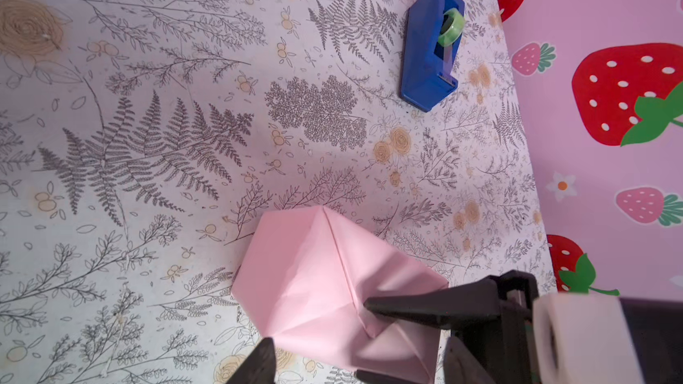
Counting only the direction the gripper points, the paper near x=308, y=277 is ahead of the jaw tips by 6.3 cm.
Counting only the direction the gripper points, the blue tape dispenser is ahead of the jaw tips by 36.3 cm.
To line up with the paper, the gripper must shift left.
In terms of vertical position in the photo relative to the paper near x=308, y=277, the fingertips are further down.
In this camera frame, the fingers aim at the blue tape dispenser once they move up.
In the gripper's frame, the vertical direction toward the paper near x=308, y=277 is down.
